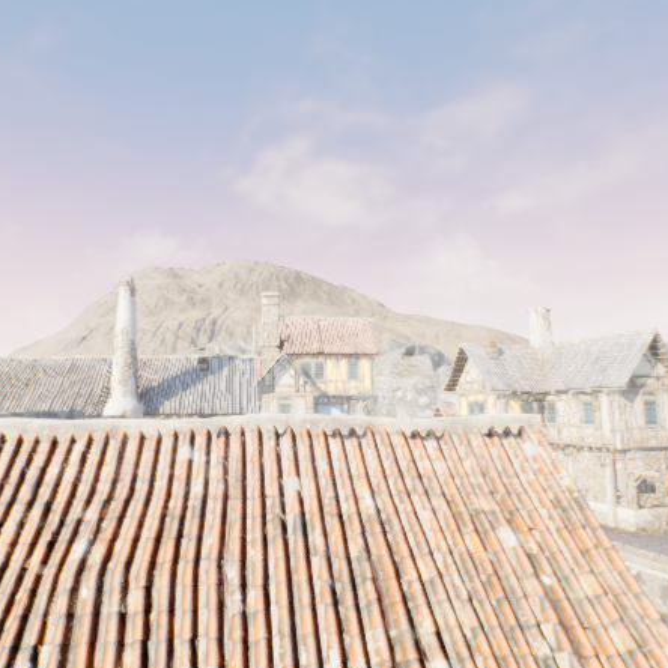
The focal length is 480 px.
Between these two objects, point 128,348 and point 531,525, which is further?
point 128,348

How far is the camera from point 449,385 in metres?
32.8

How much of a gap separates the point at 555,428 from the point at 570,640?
27.6 m

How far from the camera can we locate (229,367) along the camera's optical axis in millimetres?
24802

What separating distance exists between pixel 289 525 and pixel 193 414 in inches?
715

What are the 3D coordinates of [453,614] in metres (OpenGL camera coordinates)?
(0.97, -2.35, -4.05)

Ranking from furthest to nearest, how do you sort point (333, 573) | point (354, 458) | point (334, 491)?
point (354, 458)
point (334, 491)
point (333, 573)

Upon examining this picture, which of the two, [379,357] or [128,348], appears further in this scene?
[379,357]

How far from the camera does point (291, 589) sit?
4020mm

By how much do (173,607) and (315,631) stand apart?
1169 millimetres

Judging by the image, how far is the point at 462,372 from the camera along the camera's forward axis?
106 feet

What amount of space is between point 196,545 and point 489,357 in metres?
28.9

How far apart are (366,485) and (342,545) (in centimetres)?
74

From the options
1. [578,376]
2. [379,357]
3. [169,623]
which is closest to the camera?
[169,623]

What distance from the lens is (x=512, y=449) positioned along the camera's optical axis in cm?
576

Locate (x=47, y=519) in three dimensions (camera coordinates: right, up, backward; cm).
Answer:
(-271, -177, -417)

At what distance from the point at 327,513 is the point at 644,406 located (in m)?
27.2

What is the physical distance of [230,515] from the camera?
452 cm

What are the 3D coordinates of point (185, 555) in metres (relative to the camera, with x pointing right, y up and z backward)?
(-1.34, -2.01, -4.10)

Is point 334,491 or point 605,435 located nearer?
point 334,491

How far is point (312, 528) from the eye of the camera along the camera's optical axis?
4.52 m

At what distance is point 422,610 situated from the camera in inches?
160

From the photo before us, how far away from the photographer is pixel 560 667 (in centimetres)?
391
